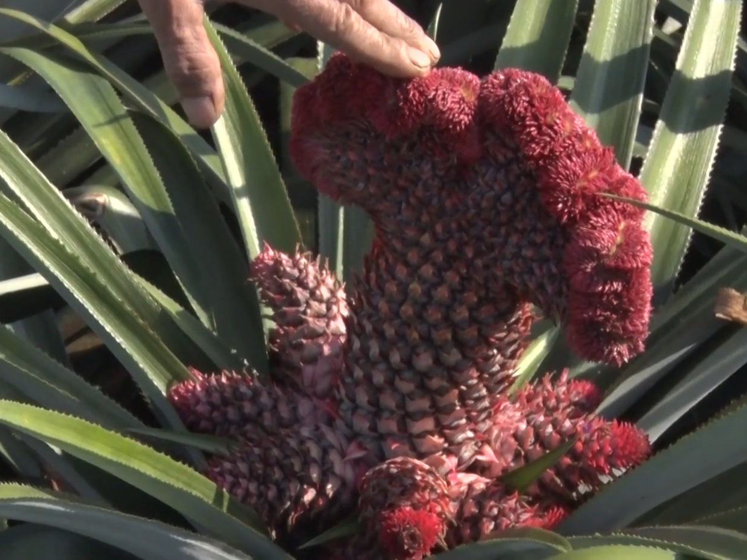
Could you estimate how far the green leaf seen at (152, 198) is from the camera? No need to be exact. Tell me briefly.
Approximately 34 inches.
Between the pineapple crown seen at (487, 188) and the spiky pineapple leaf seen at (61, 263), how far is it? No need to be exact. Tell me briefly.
Estimated: 9 inches.
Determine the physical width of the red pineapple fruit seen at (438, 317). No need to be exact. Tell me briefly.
Just about 7 inches.
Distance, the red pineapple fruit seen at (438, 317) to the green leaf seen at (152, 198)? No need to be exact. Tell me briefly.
9 inches
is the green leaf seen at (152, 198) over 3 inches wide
Nope.
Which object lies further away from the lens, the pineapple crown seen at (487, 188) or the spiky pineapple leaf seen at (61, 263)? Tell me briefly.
The spiky pineapple leaf.
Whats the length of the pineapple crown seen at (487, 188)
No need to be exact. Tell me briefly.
Looks like 6 inches.
